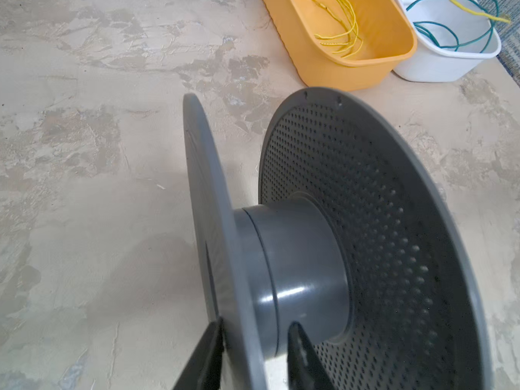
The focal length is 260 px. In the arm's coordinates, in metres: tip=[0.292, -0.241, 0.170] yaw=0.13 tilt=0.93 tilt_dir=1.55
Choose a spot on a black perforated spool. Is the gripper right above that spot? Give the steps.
Black perforated spool: pixel (408, 368)
Spot straight below the gripper: (219, 330)
Gap right in the picture ≈ 0.055 m
Gap up in the picture ≈ -0.009 m
Picture right, in the arm's axes = (cos(yaw), sin(yaw)) = (cos(0.13), sin(0.13)) = (0.992, 0.130)
Picture up, in the arm's axes = (-sin(yaw), cos(yaw)) = (-0.130, 0.992)
Move = gap right × picture right + gap up × picture up = 0.055 × (0.992, 0.130) + (-0.009) × (-0.130, 0.992) = (0.056, -0.002) m
Goal = tip + move = (0.292, -0.241) + (0.056, -0.002) = (0.348, -0.243) m
Length of the move = √(0.056² + (-0.002)²) = 0.056 m
Lined up (within 0.02 m)? 0.056 ≥ 0.02, so no
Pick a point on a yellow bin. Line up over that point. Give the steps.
Yellow bin: pixel (355, 71)
Spot straight below the gripper: (219, 330)
Gap right in the picture ≈ 0.149 m
Gap up in the picture ≈ 0.266 m
Picture right, in the arm's axes = (cos(yaw), sin(yaw)) = (cos(0.13), sin(0.13)) = (0.992, 0.130)
Picture up, in the arm's axes = (-sin(yaw), cos(yaw)) = (-0.130, 0.992)
Move = gap right × picture right + gap up × picture up = 0.149 × (0.992, 0.130) + 0.266 × (-0.130, 0.992) = (0.113, 0.283) m
Goal = tip + move = (0.292, -0.241) + (0.113, 0.283) = (0.405, 0.042) m
Length of the move = √(0.113² + 0.283²) = 0.305 m
Lined up before moving (within 0.02 m)? 0.305 ≥ 0.02, so no
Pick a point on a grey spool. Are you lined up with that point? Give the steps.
Grey spool: pixel (385, 303)
Spot straight below the gripper: (219, 330)
Gap right in the picture ≈ 0.050 m
Gap up in the picture ≈ 0.011 m
Picture right, in the arm's axes = (cos(yaw), sin(yaw)) = (cos(0.13), sin(0.13)) = (0.992, 0.130)
Picture up, in the arm's axes = (-sin(yaw), cos(yaw)) = (-0.130, 0.992)
Move = gap right × picture right + gap up × picture up = 0.050 × (0.992, 0.130) + 0.011 × (-0.130, 0.992) = (0.048, 0.017) m
Goal = tip + move = (0.292, -0.241) + (0.048, 0.017) = (0.340, -0.224) m
Length of the move = √(0.048² + 0.017²) = 0.051 m
Lined up (within 0.02 m)? 0.051 ≥ 0.02, so no
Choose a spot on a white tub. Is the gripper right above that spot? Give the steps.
White tub: pixel (434, 63)
Spot straight below the gripper: (219, 330)
Gap right in the picture ≈ 0.289 m
Gap up in the picture ≈ 0.319 m
Picture right, in the arm's axes = (cos(yaw), sin(yaw)) = (cos(0.13), sin(0.13)) = (0.992, 0.130)
Picture up, in the arm's axes = (-sin(yaw), cos(yaw)) = (-0.130, 0.992)
Move = gap right × picture right + gap up × picture up = 0.289 × (0.992, 0.130) + 0.319 × (-0.130, 0.992) = (0.245, 0.354) m
Goal = tip + move = (0.292, -0.241) + (0.245, 0.354) = (0.537, 0.113) m
Length of the move = √(0.245² + 0.354²) = 0.431 m
Lined up (within 0.02 m)? 0.431 ≥ 0.02, so no
